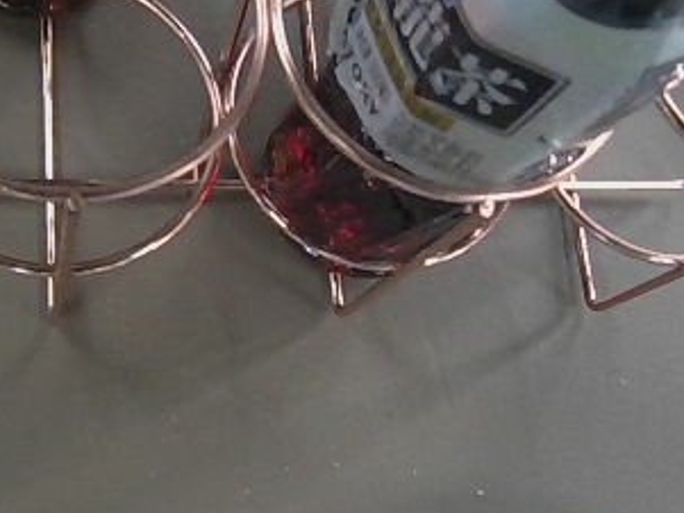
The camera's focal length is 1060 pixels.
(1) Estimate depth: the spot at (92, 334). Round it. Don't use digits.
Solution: Thirty-two centimetres.
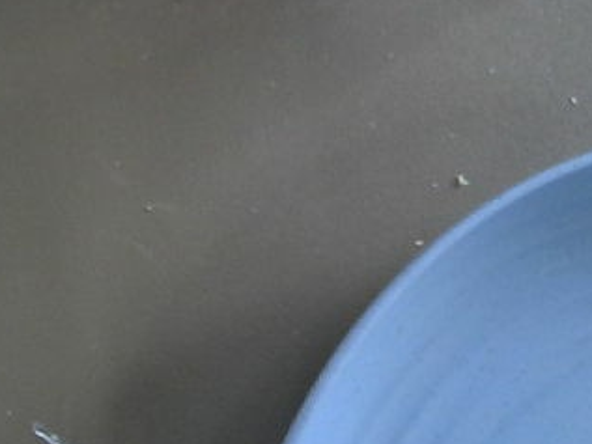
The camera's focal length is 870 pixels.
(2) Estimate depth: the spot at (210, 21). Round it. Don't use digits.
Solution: Nineteen centimetres.
